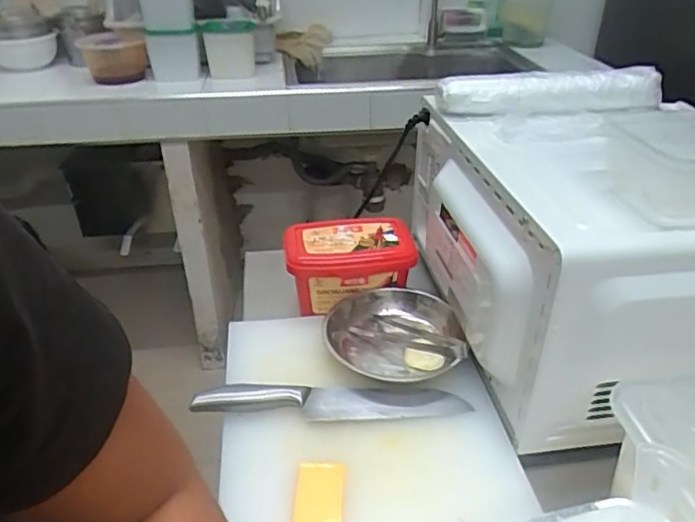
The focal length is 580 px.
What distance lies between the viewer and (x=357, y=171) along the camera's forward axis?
62.27 inches

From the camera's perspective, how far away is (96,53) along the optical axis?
59.91 inches

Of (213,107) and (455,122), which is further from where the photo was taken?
(213,107)

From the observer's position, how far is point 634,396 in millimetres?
447

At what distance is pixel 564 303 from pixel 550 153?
0.218 metres

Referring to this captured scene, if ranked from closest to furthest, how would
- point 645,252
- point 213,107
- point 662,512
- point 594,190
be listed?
point 662,512, point 645,252, point 594,190, point 213,107

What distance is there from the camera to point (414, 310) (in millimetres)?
690

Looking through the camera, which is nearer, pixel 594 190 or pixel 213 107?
pixel 594 190

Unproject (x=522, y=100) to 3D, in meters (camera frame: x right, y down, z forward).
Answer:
(0.203, -0.186, 0.671)

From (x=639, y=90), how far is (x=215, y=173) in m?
1.391

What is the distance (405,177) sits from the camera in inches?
71.19

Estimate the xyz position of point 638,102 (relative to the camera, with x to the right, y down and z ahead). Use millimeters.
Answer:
(357, -195, 711)

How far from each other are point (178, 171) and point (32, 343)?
1.257 metres

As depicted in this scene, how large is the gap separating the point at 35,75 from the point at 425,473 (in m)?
1.441

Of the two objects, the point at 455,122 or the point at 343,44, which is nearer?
the point at 455,122

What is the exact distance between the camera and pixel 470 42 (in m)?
1.527

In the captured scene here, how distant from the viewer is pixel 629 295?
1.468ft

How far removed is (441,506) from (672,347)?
0.237 metres

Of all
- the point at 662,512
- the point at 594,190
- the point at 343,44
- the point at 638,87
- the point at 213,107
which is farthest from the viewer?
the point at 343,44

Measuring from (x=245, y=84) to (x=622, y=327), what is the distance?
41.67 inches

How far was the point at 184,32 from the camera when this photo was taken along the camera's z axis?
1405mm

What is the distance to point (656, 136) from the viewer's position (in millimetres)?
525

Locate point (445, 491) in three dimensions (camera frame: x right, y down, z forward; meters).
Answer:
(0.085, 0.200, 0.503)
